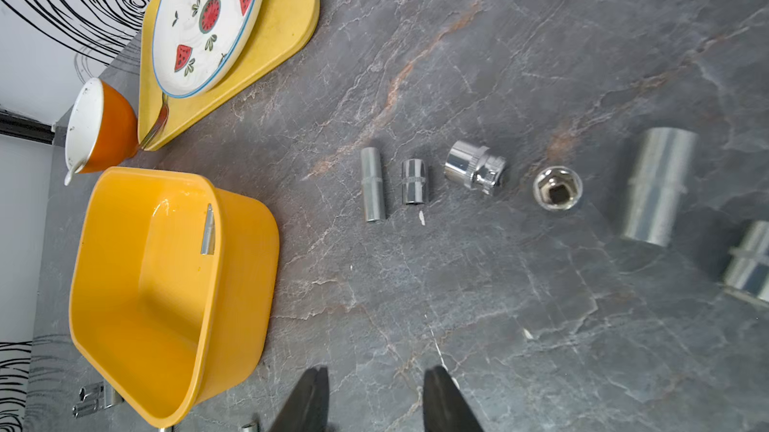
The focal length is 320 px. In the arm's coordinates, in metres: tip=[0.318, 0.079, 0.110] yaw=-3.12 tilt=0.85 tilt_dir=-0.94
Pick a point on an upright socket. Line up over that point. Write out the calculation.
Upright socket: pixel (557, 188)
Where the gripper would land: (477, 330)
Offset right in the image: about 0.047 m
Offset up in the image: about 0.065 m
Image right, in the arm's axes = (cos(yaw), sin(yaw)) = (cos(-3.12), sin(-3.12)) = (-1.000, -0.022)
Image up, in the arm's axes = (-sin(yaw), cos(yaw)) = (0.022, -1.000)
Move = offset right * image right + offset up * image up = 0.047 * (-1.000, -0.022) + 0.065 * (0.022, -1.000) = (-0.046, -0.066) m
New position = tip + move = (0.318, 0.079) + (-0.046, -0.066) = (0.272, 0.013) m
Length of the move = sqrt((-0.046)^2 + (-0.066)^2) = 0.080 m
Lined up before moving (within 0.02 m)? 0.080 >= 0.02, so no
